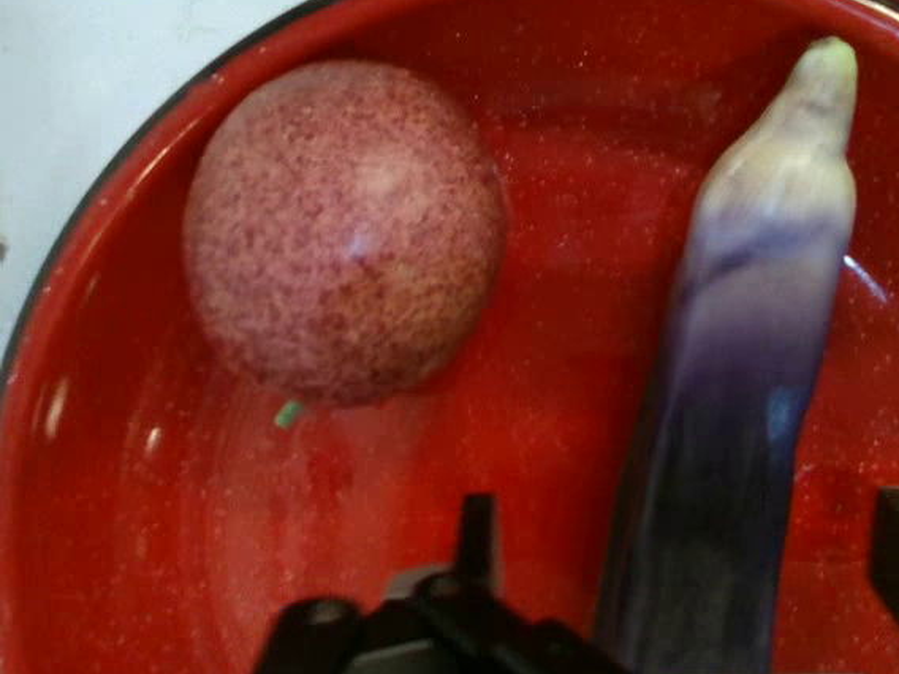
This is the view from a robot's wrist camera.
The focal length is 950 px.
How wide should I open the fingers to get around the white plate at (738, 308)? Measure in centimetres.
not visible

Locate the round speckled red fruit and estimate the distance from the camera (centimetres).
(341, 233), 16.6 cm

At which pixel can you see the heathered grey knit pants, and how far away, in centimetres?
not in frame

Point to a plate.
(127, 581)

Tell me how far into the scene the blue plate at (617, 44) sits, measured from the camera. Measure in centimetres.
no blue plate visible

Point to the eggplant.
(728, 439)

